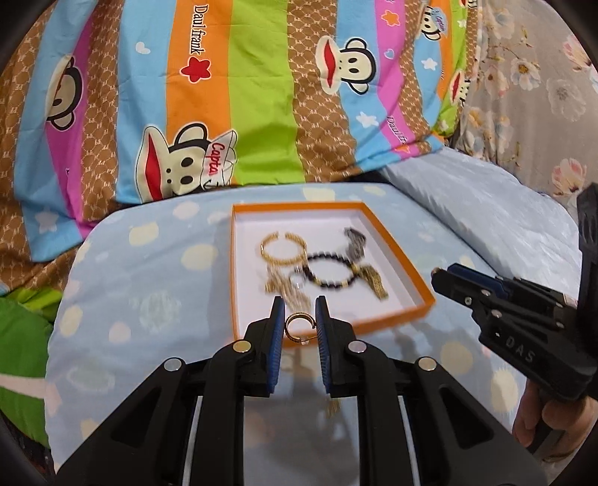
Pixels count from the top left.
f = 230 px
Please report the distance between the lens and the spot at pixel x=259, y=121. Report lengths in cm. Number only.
42.2
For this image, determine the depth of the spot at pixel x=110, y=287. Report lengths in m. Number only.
0.209
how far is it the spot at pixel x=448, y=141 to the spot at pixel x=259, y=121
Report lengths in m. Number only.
0.961
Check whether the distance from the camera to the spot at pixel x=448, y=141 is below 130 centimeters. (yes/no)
Yes.
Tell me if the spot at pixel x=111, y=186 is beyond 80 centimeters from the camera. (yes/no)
No.
